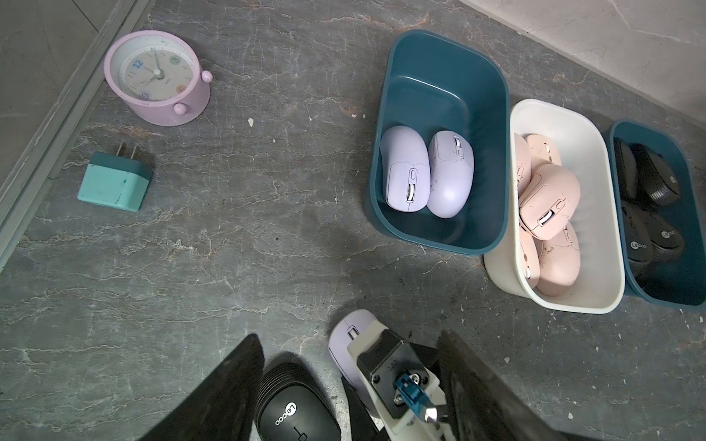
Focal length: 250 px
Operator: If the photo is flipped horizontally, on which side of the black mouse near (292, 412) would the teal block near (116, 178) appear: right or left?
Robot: right
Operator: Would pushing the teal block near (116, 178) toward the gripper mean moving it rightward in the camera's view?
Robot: yes
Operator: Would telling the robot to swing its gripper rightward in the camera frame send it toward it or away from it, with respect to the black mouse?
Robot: away from it
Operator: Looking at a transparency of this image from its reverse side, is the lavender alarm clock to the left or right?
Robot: right
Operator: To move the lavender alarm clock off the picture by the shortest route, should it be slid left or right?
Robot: left
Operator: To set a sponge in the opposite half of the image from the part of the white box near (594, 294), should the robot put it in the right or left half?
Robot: left
